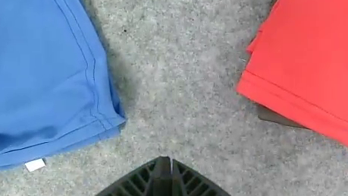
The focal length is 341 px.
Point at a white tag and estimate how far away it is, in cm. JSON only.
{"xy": [35, 166], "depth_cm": 28.2}
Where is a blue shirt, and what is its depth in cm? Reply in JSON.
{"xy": [12, 66], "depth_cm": 27.4}
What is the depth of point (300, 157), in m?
0.292
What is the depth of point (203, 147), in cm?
28.8
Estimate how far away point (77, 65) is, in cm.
27.5
